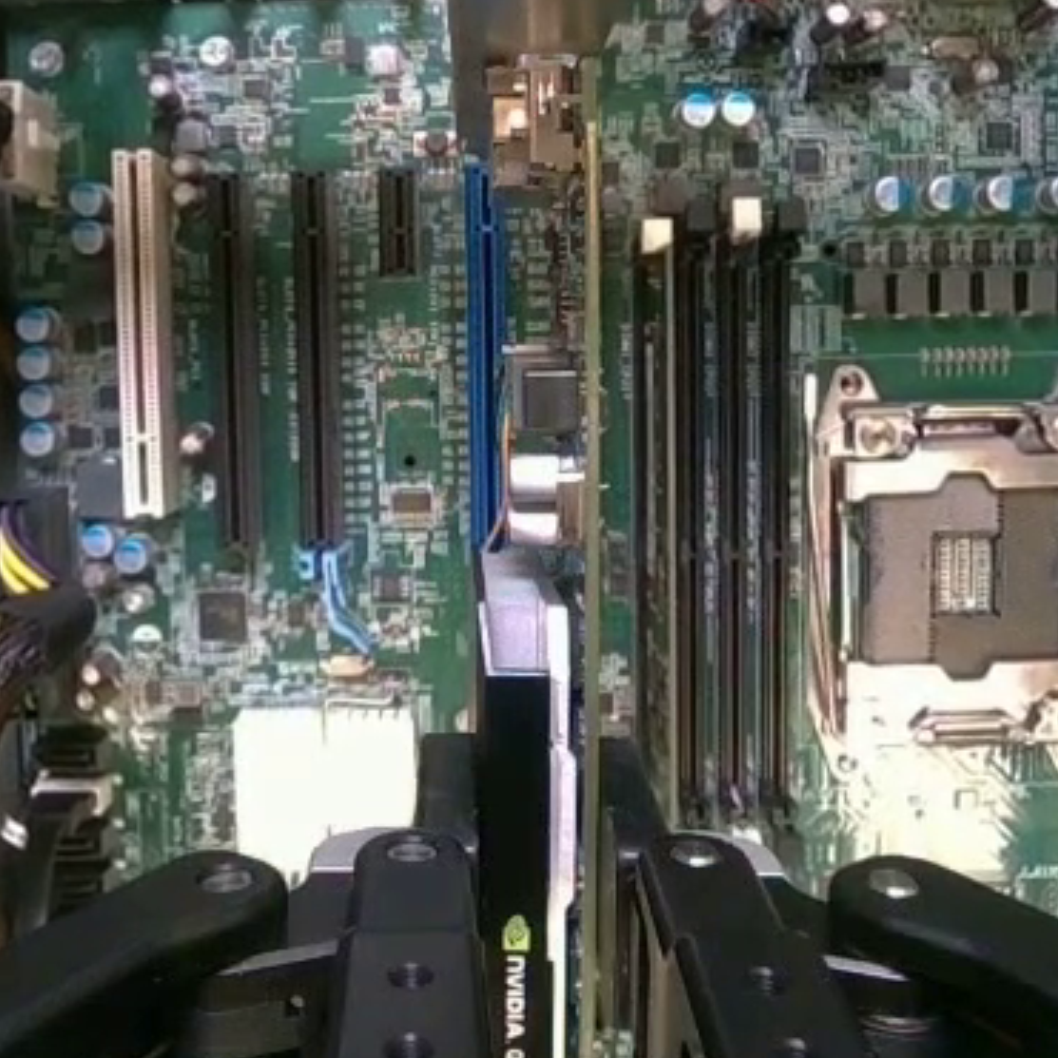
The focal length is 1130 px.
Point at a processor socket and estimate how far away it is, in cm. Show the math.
Pixel: (965, 520)
Endpoints: (965, 406), (965, 742)
Size in the image = 742 - 406 = 336 px
Real size ≈ 8.2 cm
Distance = focal length · real size / size in the image = 1130 · 8.2 / 336 = 27.6 cm
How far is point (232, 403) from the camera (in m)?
0.271
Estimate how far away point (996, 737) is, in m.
0.274
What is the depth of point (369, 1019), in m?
0.080
